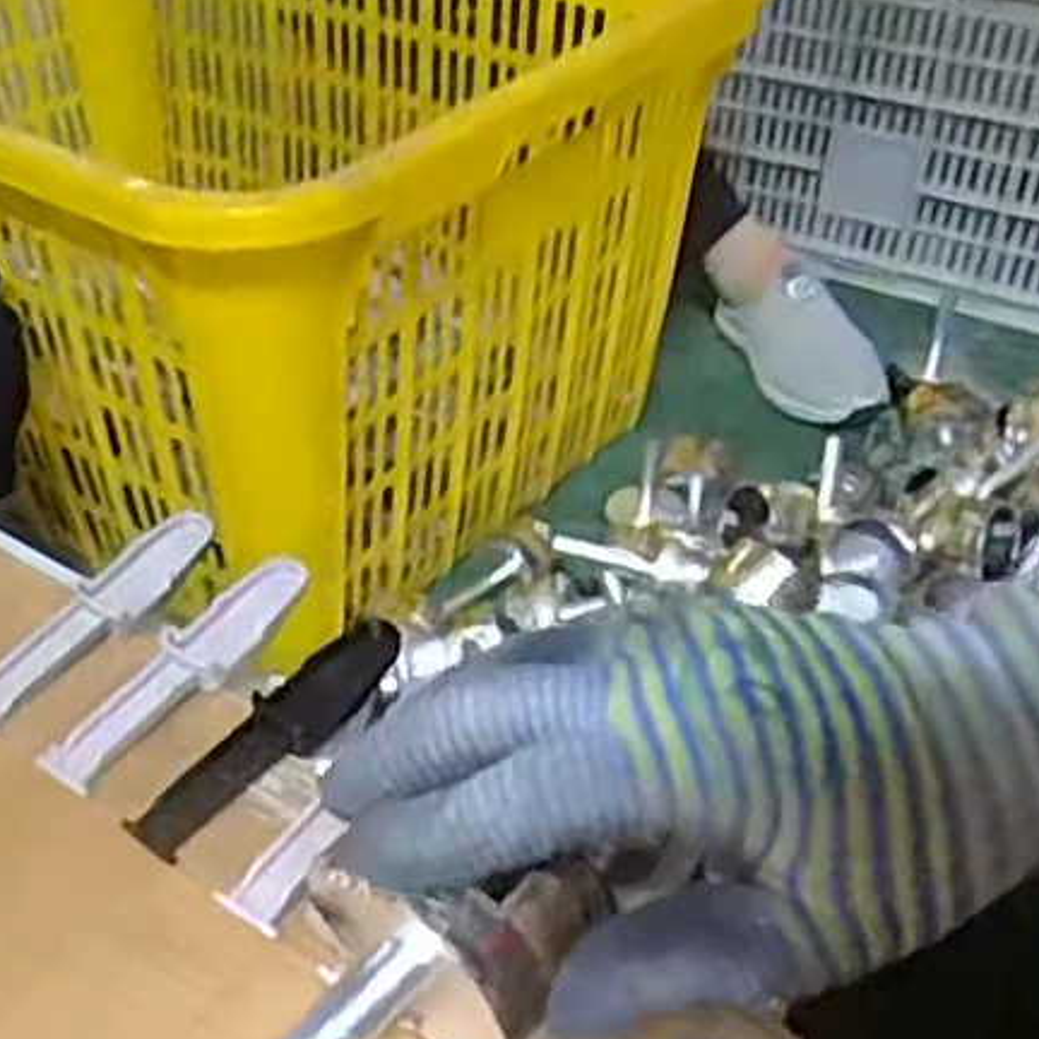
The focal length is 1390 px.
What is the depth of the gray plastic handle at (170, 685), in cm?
43.2
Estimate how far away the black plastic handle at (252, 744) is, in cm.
41.4
